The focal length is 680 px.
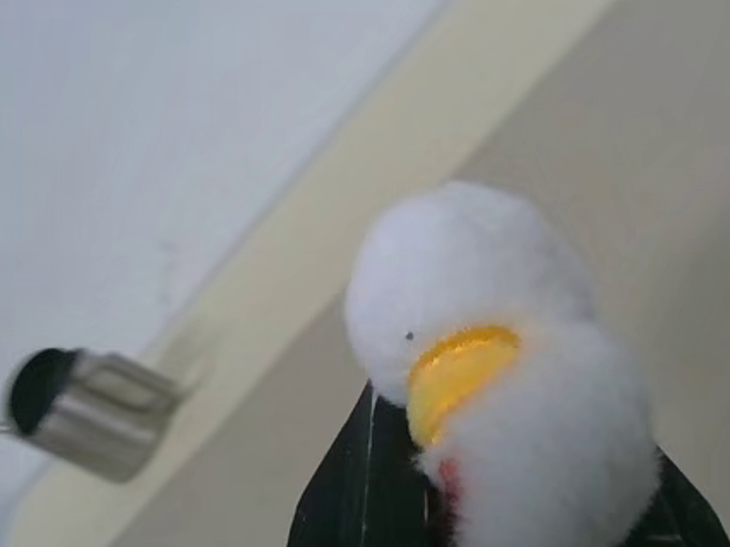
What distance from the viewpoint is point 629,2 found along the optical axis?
0.966ft

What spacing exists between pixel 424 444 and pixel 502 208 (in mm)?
31

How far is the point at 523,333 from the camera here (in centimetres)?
6.7

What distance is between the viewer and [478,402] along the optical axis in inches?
2.43

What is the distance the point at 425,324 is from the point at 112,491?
490mm

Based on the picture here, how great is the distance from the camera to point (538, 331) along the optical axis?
0.067m

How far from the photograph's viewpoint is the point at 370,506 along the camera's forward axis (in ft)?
0.199

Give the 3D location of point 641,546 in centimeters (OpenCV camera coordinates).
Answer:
(2.5, 2.5, 5.9)

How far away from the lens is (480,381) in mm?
63

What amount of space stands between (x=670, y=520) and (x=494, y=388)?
0.022 metres

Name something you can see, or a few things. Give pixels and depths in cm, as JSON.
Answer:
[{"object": "white fluffy pom-pom charm", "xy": [499, 408], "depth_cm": 6.0}]

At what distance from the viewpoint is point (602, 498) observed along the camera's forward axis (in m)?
0.058

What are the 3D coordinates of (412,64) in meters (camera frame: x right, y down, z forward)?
(0.034, -0.147, 0.487)

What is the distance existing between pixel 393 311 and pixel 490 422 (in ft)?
0.067

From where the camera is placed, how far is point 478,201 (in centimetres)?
8.2
